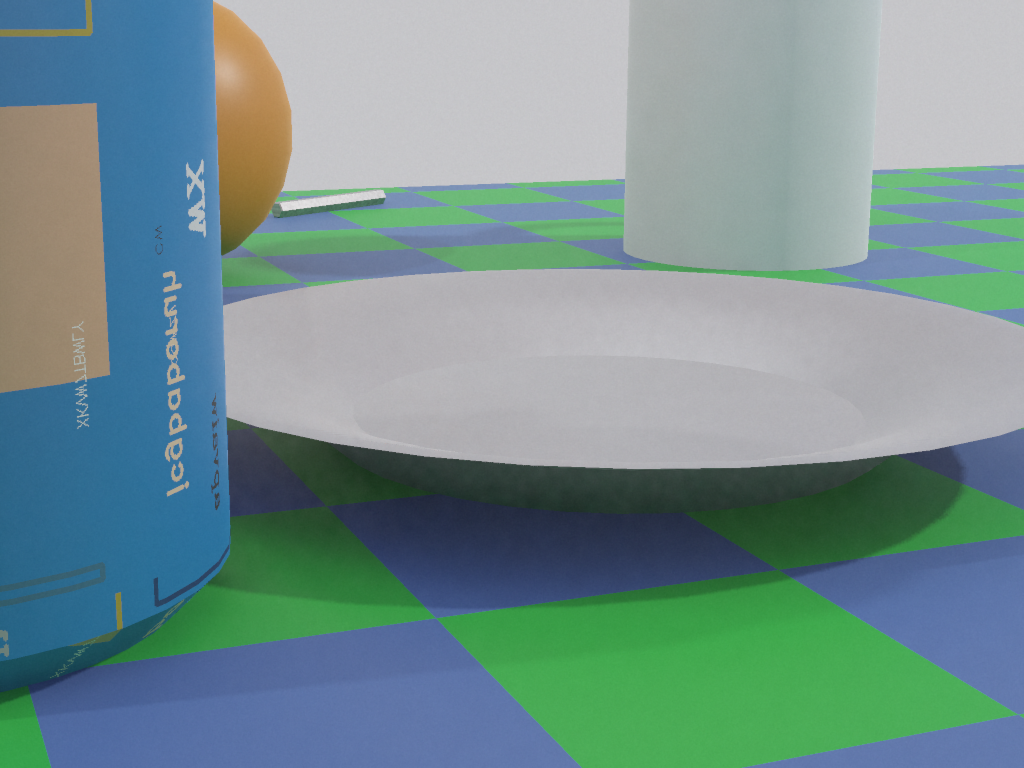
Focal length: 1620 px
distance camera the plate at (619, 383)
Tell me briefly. Approximately 30.0 centimetres.
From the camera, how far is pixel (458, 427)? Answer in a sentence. The camera is 26.8 centimetres from pixel (458, 427).
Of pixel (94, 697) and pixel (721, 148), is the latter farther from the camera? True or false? true
